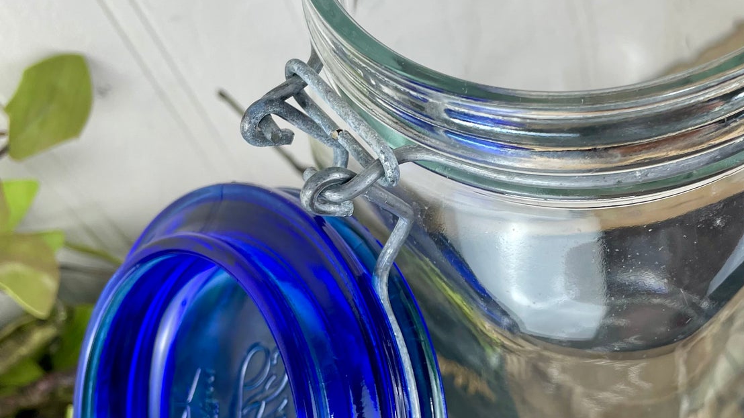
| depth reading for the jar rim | 0.237 m |
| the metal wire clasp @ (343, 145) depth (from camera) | 0.271 m |
